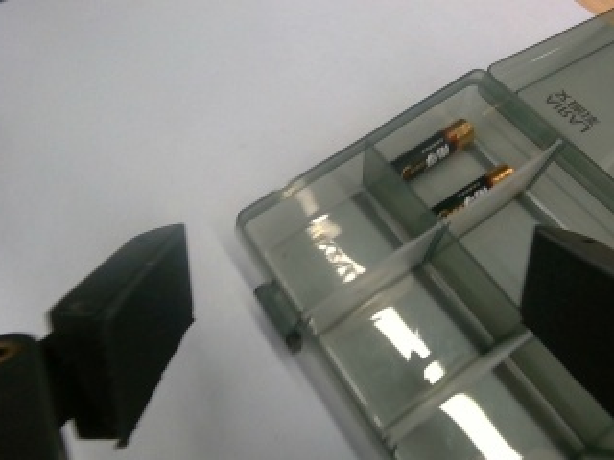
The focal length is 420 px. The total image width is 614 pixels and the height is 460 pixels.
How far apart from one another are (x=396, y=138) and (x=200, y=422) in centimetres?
15.0

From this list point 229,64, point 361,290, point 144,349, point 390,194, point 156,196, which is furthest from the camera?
point 229,64

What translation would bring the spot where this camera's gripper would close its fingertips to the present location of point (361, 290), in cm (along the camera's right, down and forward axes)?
(1.0, 1.8, 5.4)

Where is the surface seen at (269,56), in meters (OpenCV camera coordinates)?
(-0.022, -0.105, 0.252)

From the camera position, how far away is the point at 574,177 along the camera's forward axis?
6.92 inches

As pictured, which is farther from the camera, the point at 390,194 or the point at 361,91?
the point at 361,91

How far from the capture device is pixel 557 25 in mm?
246

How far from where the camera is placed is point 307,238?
202mm

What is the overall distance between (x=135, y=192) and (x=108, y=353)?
0.573 ft

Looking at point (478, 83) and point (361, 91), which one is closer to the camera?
point (478, 83)

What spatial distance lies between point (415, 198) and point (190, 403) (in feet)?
0.417

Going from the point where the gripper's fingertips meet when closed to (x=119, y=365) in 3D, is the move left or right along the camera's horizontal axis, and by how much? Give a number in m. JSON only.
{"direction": "left", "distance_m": 0.041}

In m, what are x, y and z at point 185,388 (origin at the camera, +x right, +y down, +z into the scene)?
(-0.052, 0.068, 0.180)

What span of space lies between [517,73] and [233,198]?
0.159 meters

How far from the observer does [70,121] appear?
9.67 inches

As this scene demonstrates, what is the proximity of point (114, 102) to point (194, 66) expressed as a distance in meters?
0.052

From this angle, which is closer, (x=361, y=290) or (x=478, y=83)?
(x=361, y=290)

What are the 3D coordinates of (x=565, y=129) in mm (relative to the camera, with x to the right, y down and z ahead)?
(132, -52, 208)

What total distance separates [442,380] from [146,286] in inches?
5.47

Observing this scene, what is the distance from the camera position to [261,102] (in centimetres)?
23.9

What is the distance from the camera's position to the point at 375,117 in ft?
0.751

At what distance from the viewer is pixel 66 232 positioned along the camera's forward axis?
216mm

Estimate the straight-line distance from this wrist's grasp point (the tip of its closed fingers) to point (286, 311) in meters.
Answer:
0.051

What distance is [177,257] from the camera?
89 millimetres

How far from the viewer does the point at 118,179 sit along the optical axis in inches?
8.92

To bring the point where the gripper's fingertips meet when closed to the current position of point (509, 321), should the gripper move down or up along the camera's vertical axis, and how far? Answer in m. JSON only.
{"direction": "down", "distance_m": 0.027}

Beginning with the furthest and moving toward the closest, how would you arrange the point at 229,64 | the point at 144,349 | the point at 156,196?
the point at 229,64
the point at 156,196
the point at 144,349
